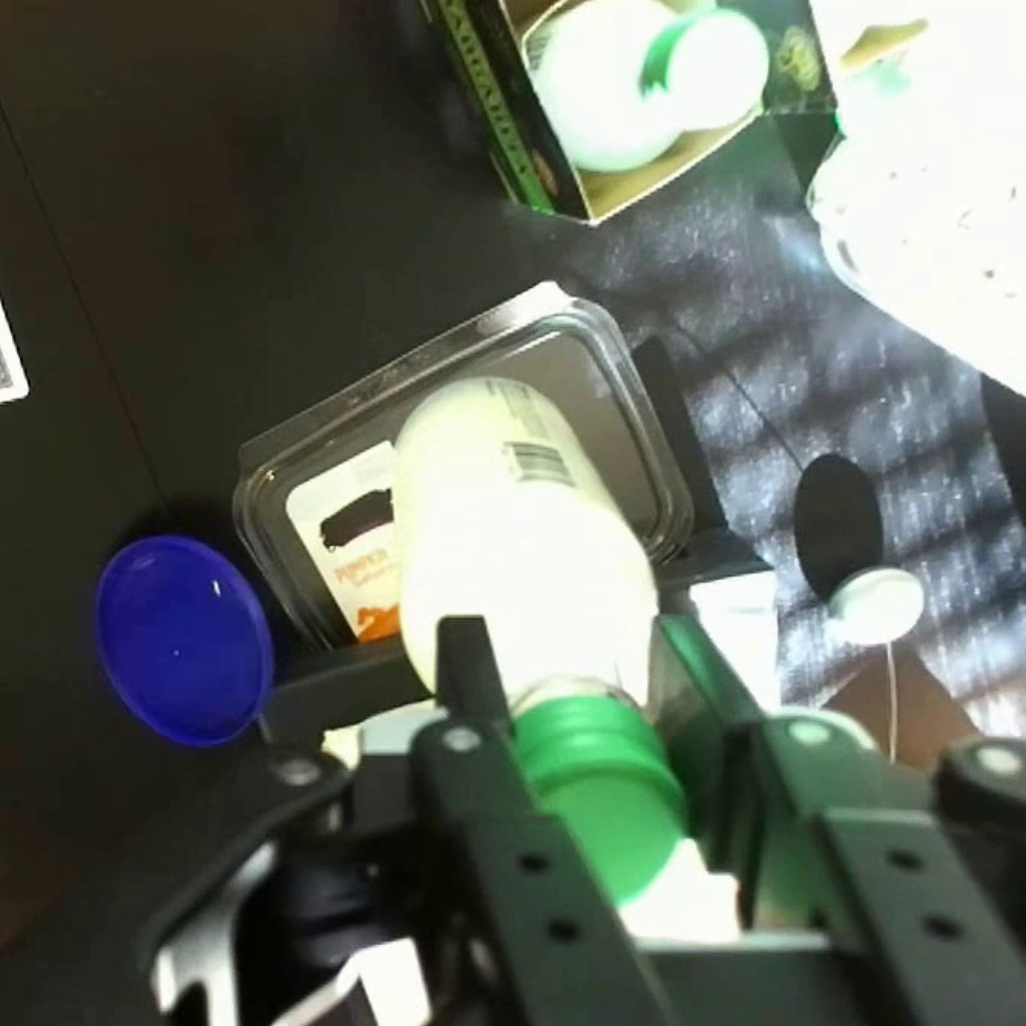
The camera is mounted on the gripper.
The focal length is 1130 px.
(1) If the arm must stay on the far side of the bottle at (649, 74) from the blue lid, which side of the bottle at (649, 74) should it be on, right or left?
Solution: right
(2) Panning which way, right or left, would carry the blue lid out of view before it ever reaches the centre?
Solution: right
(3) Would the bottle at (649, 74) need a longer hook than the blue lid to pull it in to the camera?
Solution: no
